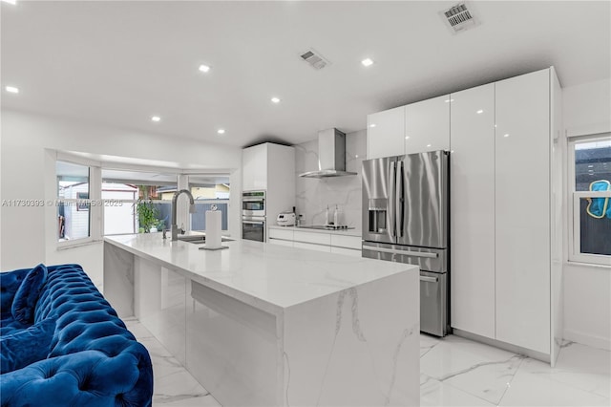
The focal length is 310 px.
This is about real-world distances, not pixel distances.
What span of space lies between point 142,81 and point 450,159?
301 centimetres

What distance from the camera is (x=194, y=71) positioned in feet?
9.11

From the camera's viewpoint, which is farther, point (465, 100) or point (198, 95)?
point (198, 95)

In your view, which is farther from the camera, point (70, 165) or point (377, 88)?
point (70, 165)

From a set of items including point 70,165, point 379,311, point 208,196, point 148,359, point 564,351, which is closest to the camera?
point 148,359

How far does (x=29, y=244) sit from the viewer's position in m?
3.40

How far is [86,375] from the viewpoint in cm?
71

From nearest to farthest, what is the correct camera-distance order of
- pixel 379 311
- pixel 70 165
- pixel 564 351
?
pixel 379 311, pixel 564 351, pixel 70 165

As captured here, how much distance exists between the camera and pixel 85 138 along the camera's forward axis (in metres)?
3.84

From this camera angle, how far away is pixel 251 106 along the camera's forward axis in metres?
3.69

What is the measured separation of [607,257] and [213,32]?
12.5 feet

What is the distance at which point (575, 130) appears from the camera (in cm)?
285

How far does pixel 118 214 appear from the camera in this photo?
483cm

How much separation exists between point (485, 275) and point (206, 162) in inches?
164

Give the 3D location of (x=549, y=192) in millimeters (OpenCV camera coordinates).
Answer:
(1854, -83, 2344)

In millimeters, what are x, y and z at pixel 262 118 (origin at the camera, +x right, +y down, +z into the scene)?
(-585, -1138, 4152)

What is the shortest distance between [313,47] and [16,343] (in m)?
2.40

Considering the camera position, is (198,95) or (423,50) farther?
(198,95)

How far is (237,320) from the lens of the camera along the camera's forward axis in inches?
56.6

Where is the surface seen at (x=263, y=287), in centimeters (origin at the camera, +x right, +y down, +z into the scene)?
(-16, 31, 114)

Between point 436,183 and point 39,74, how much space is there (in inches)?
146

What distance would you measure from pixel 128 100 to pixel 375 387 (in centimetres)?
357

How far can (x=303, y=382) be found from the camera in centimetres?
102
